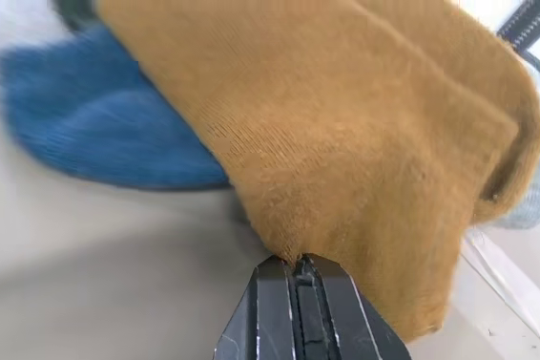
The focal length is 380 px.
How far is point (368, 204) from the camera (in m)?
0.102
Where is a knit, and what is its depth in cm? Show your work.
Location: (81, 107)
Opposite edges: (53, 168), (153, 86)
Apparent size = √((153 - 53)² + (168 - 86)²) = 129 px
Actual size ≈ 3.9 cm
Distance = focal length × actual size / apparent size = 380 × 3.9 / 129 = 11.5 cm
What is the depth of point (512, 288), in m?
0.162
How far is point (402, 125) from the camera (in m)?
0.111
